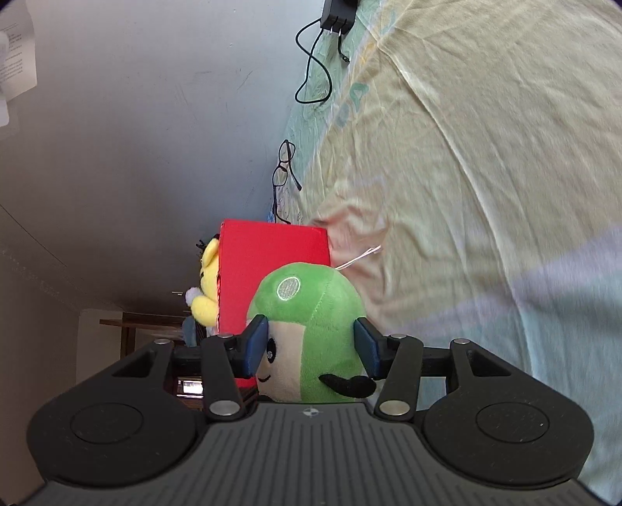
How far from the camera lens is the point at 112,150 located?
26.66 inches

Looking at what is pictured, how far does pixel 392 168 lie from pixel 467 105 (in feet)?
0.292

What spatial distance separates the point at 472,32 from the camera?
0.118 meters

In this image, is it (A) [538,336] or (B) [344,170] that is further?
(B) [344,170]

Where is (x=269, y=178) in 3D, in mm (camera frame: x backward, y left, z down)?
(-904, 137, -237)

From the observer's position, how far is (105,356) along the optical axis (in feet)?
7.539

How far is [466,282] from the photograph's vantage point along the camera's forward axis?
0.460 ft

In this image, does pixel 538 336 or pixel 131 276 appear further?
pixel 131 276

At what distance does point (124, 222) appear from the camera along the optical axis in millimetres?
1035

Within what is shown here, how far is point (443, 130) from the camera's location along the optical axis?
0.521 ft

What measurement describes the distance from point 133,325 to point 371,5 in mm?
2358

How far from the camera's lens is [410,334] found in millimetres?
184

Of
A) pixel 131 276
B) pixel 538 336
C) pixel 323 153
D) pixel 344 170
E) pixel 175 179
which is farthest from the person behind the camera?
pixel 131 276

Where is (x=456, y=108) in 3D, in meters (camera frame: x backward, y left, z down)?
(-0.145, -0.087, -0.087)

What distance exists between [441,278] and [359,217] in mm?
128

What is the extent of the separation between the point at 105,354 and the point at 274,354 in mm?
3198

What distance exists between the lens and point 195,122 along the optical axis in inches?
25.84
